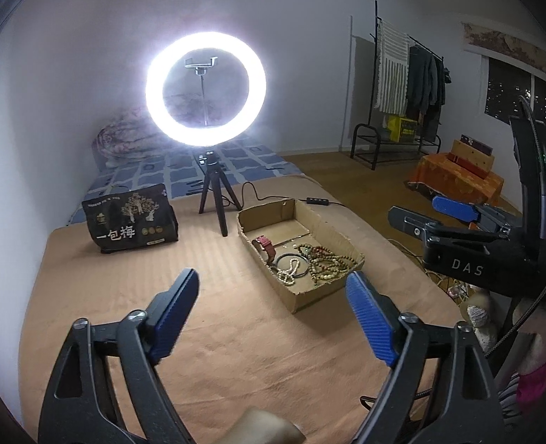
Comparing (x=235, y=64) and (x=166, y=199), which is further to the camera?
(x=166, y=199)

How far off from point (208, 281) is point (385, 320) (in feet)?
1.26

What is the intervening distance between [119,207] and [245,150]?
2.706 ft

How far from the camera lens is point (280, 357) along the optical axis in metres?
0.29

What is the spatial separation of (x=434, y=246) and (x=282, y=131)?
1.93 m

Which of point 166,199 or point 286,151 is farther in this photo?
point 286,151

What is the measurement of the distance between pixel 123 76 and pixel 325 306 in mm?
1705

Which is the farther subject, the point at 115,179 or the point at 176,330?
the point at 115,179

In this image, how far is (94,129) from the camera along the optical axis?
84.2 cm

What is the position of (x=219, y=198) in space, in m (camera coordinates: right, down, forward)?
(-0.129, -0.056, 0.513)

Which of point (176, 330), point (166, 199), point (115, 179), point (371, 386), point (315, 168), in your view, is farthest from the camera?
point (315, 168)

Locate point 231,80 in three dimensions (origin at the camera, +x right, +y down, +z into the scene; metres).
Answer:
(-0.320, -1.075, 1.387)

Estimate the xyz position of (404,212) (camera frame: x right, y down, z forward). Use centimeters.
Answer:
(10.4, -0.6, 15.0)

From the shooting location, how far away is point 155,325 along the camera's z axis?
6.8 cm

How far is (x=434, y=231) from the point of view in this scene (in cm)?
11.5

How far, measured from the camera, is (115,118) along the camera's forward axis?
83.7 cm

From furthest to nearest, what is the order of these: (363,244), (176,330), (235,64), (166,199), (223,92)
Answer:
1. (223,92)
2. (363,244)
3. (166,199)
4. (235,64)
5. (176,330)

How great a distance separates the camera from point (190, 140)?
43.3 centimetres

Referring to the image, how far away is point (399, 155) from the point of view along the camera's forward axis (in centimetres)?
223.2

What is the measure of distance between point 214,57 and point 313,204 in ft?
1.60

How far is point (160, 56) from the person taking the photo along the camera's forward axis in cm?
29.7

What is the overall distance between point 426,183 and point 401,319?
1777 mm

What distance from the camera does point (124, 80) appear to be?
0.98m
